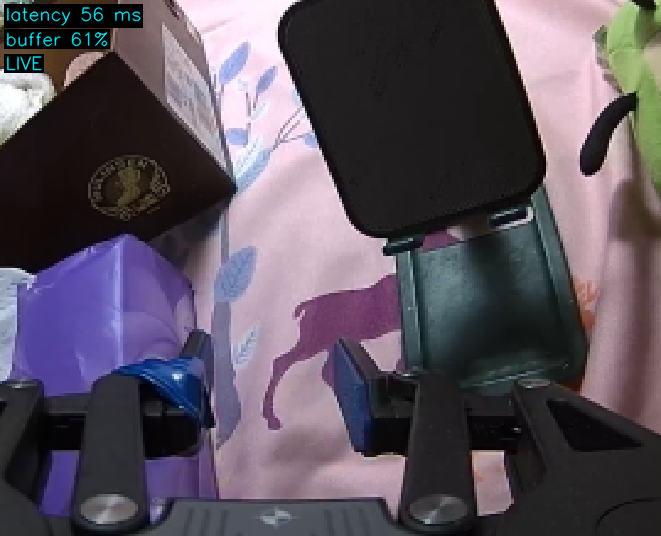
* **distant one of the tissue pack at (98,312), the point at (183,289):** The point at (183,289).
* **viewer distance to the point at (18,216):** 27.3 cm.
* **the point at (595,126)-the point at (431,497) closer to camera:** The point at (431,497).
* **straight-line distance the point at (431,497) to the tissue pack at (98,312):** 19.6 cm.
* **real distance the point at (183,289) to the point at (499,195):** 17.0 cm.
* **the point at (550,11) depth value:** 28.2 cm.
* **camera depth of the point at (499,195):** 18.0 cm.
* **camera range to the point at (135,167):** 28.2 cm.
